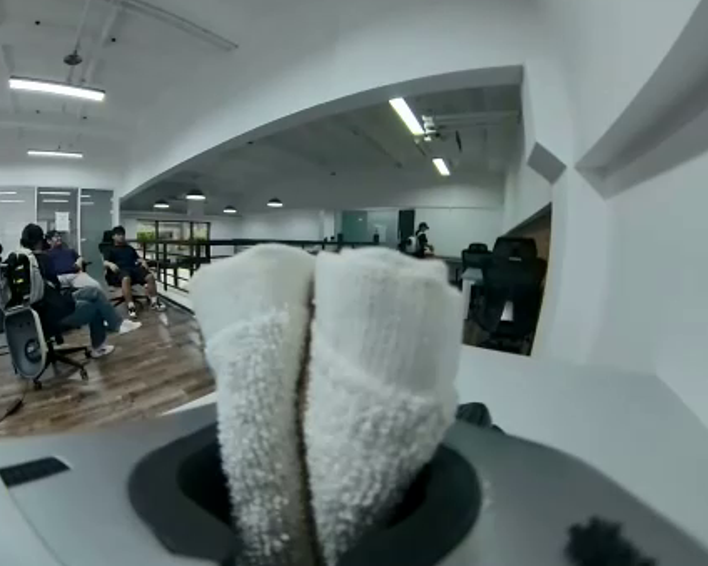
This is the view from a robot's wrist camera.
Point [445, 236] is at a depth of 569.2 centimetres.
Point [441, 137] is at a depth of 366.3 centimetres.
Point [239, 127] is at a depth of 217.4 centimetres.
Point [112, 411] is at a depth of 103.1 centimetres.
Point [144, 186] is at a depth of 375.7 centimetres.
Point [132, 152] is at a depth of 389.3 centimetres.
